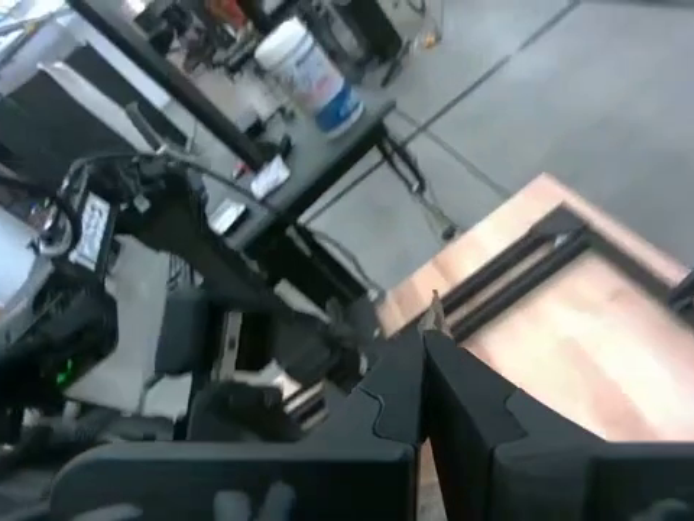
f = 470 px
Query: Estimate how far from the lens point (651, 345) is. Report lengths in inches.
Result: roughly 18.5 in
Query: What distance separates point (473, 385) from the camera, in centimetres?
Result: roughly 7.4 cm
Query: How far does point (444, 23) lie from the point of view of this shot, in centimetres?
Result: roughly 396.7 cm
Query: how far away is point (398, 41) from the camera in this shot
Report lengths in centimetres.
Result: roughly 396.9 cm
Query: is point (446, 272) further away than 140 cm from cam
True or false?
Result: false
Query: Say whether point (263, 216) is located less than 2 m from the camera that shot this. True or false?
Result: true
